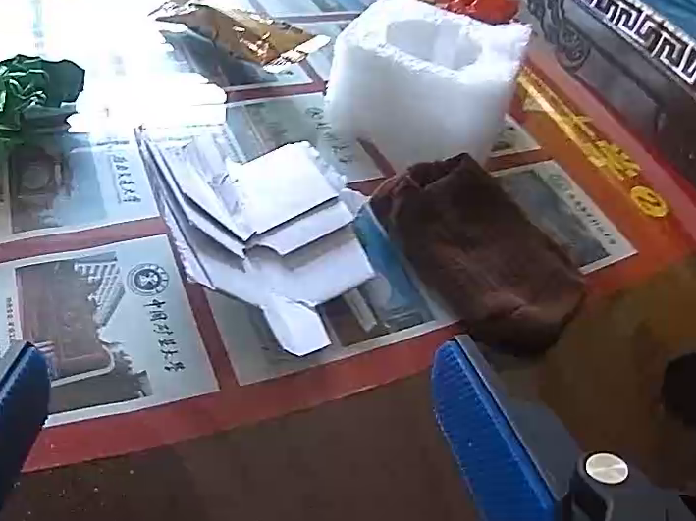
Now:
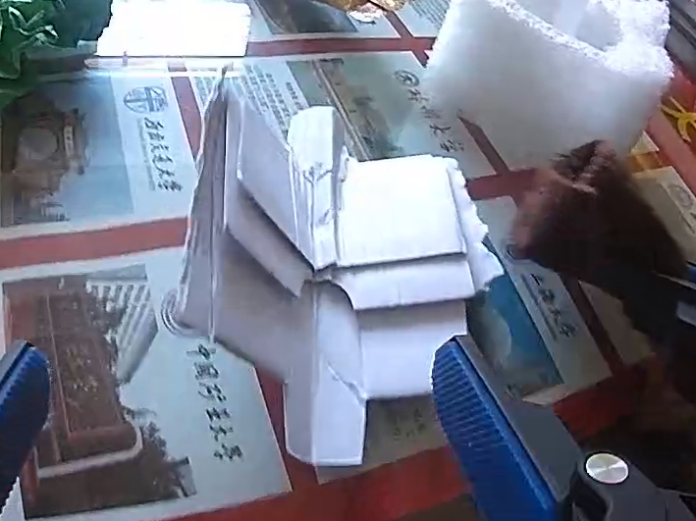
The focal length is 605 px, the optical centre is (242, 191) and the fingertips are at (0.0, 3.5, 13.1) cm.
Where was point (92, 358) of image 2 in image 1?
[79, 312]
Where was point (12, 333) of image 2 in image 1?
[23, 299]
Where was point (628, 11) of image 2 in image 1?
[491, 37]
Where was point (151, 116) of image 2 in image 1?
[117, 153]
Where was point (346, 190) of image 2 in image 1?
[246, 189]
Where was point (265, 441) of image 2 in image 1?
[200, 358]
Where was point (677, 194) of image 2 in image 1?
[555, 181]
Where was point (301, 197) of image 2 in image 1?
[221, 196]
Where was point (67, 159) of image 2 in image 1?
[57, 186]
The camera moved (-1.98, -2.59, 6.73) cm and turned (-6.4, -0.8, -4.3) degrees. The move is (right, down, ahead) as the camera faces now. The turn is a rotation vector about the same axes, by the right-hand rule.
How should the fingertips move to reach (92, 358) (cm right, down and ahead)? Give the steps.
In image 1: (79, 312)
Lens distortion: small
With the camera's turn undone = (79, 312) rotated by (6.4, 0.8, 4.3) degrees = (84, 231)
Parallax in y = 231 - 358 = -127 px
Pixels from centre = 231 - 191 = 40 px
Depth = (focal length × move down - pixels from centre × move ahead) / parallax = (605 × (-2.59) - 40 × 6.73) / (-127) = (-1566.95 - 269.2) / (-127) = -1836.15 / (-127) = 14.5 cm
Right of the camera ≈ -3.8 cm
Down from the camera ≈ 4.2 cm
Offset = (right, down, depth) - fingertips = (-3.8, 4.2, 14.5) - (0.0, 3.5, 13.1) = (-3.8, 0.7, 1.4) cm
Would closing now pinch that exact spot? maybe
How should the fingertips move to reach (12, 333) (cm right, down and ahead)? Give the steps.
In image 1: (23, 299)
Lens distortion: large, but it mostly cancels out here
With the camera's turn undone = (23, 299) rotated by (6.4, 0.8, 4.3) degrees = (30, 214)
Parallax in y = 214 - 333 = -119 px
Pixels from centre = 214 - 191 = 23 px
Depth = (focal length × move down - pixels from centre × move ahead) / parallax = (605 × (-2.59) - 23 × 6.73) / (-119) = (-1566.95 - 154.79) / (-119) = -1721.74 / (-119) = 14.5 cm
Right of the camera ≈ -6.0 cm
Down from the camera ≈ 3.7 cm
Offset = (right, down, depth) - fingertips = (-6.0, 3.7, 14.5) - (0.0, 3.5, 13.1) = (-6.0, 0.2, 1.4) cm
Would closing now pinch that exact spot? no
